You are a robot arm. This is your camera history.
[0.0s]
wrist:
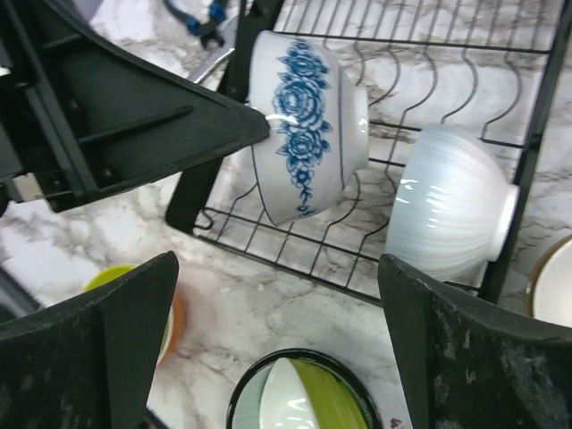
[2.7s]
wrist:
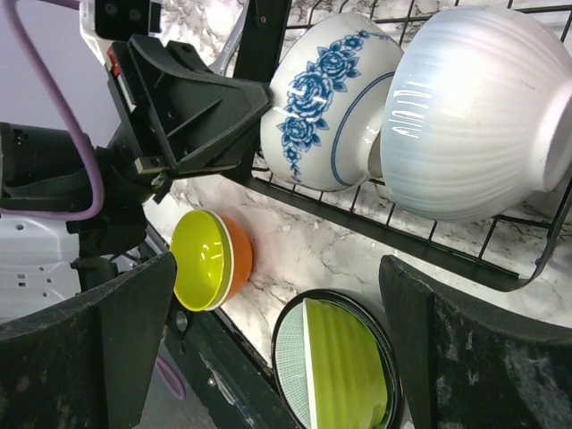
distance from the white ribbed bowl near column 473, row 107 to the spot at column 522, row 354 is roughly 5.0 in
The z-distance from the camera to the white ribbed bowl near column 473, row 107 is 6.0 in.
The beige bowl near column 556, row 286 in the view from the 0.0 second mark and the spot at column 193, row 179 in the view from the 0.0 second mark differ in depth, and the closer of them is the beige bowl near column 556, row 286 in the view from the 0.0 second mark.
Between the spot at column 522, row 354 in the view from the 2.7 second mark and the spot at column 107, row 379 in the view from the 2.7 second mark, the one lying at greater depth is the spot at column 107, row 379 in the view from the 2.7 second mark.
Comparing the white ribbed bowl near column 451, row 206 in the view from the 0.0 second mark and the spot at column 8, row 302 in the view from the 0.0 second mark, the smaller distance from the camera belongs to the white ribbed bowl near column 451, row 206 in the view from the 0.0 second mark.
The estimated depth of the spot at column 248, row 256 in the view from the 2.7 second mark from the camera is 15.7 in.
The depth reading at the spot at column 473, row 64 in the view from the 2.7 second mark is 6.0 in.
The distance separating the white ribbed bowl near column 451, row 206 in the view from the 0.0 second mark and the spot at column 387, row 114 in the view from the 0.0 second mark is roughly 7.0 in.
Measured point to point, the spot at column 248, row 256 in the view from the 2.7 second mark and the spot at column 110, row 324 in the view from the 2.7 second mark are 12.0 in apart.
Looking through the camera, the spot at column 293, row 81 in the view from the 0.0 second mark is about 6.7 in away.
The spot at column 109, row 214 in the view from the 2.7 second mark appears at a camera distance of 12.6 in.
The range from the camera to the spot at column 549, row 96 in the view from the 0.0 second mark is 10.4 in.
